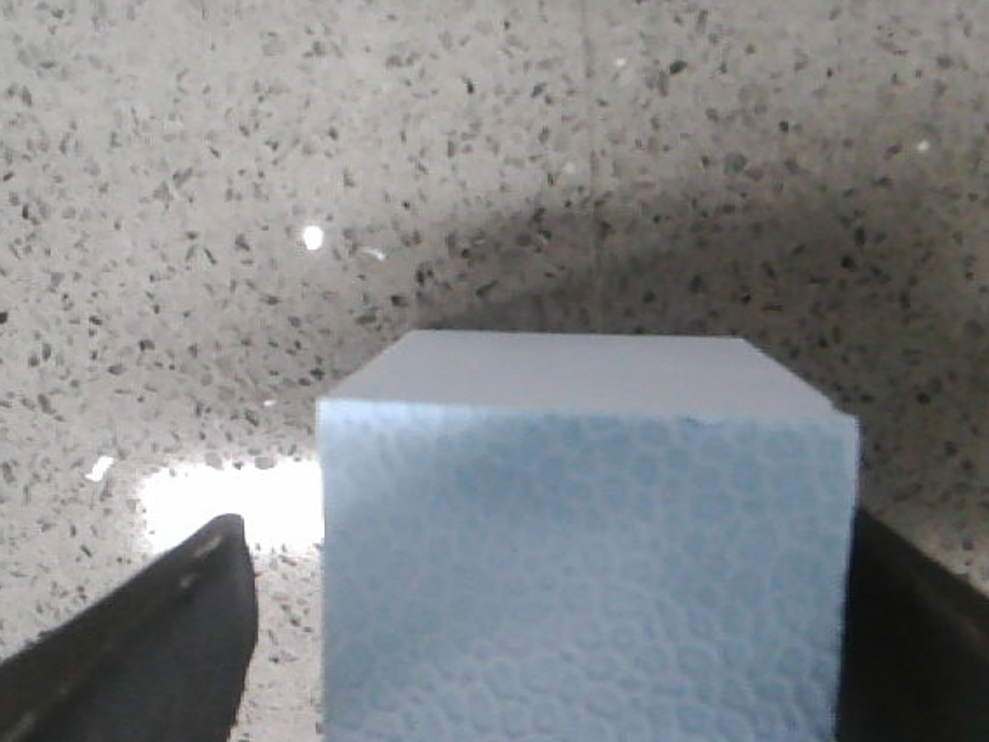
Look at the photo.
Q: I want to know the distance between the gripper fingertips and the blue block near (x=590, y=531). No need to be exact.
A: It's 2 cm.
